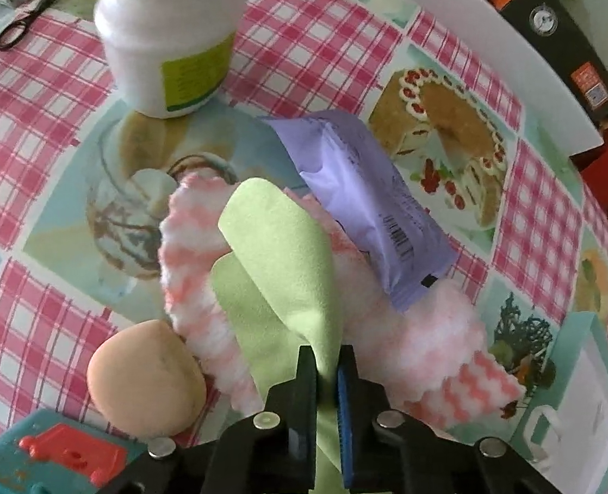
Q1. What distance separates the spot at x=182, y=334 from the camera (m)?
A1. 0.128m from the camera.

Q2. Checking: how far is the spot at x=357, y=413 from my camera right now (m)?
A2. It's roughly 0.078m from the lens.

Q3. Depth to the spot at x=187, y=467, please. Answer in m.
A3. Somewhere near 0.062m.

